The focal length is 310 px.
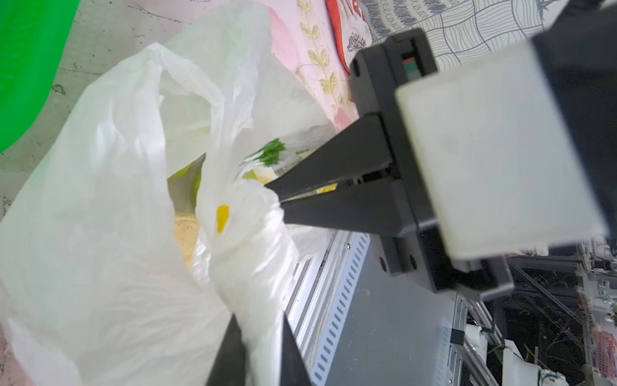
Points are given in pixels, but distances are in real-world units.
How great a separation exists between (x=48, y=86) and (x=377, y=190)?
0.190 meters

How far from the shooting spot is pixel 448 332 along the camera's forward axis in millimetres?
817

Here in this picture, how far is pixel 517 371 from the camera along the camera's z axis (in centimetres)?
100.2

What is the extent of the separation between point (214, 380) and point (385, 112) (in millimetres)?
101

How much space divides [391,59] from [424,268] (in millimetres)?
86

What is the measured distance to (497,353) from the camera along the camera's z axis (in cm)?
103.2

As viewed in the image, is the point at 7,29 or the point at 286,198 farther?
the point at 7,29

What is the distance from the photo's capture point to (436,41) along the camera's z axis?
68.5 centimetres

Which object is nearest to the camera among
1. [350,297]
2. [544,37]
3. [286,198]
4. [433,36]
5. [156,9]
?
[544,37]

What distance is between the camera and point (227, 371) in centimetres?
7.4

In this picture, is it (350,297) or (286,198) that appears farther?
(350,297)

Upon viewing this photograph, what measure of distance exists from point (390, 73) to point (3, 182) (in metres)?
0.278

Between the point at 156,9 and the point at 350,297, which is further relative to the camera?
the point at 350,297

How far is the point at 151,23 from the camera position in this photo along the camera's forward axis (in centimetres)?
29.6

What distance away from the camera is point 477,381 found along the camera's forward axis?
0.920 meters

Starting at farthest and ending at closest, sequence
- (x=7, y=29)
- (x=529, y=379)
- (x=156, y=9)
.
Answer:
(x=529, y=379) > (x=156, y=9) > (x=7, y=29)

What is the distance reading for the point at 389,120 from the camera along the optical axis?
12.6 centimetres

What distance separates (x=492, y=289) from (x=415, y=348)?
62.6cm

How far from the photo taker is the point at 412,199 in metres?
0.127

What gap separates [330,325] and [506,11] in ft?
1.977

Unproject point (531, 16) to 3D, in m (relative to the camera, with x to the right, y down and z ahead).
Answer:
(0.393, -0.300, 0.597)

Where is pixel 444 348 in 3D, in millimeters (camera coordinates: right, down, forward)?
(288, 312, 792)

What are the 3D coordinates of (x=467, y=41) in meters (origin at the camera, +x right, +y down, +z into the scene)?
(0.318, -0.292, 0.665)
